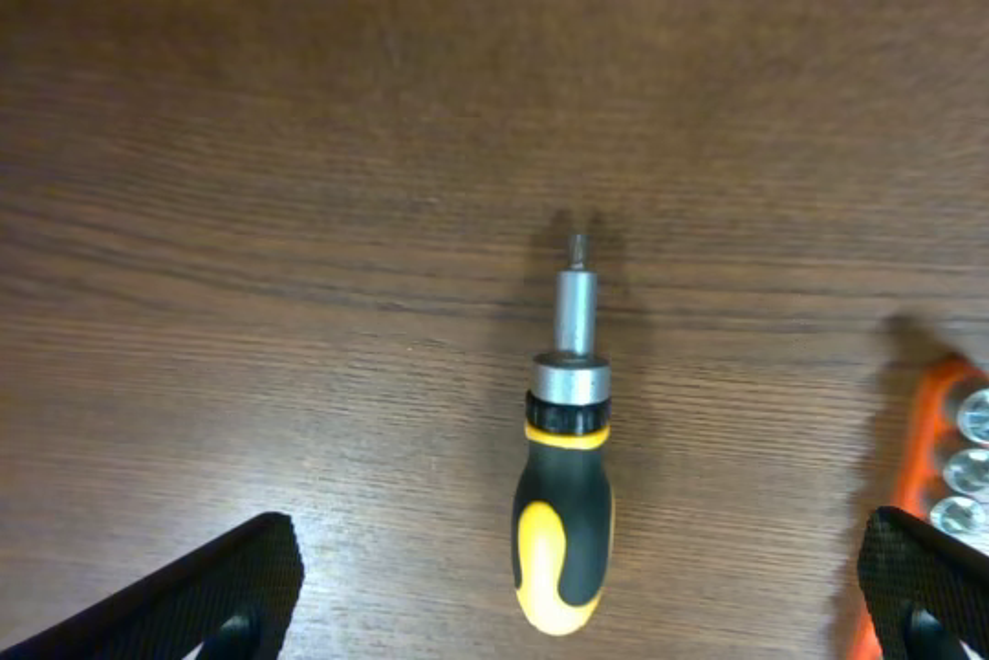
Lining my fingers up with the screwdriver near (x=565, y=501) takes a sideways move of five millimetres to the left.
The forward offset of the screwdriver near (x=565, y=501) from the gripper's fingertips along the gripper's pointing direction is fifty-six millimetres.
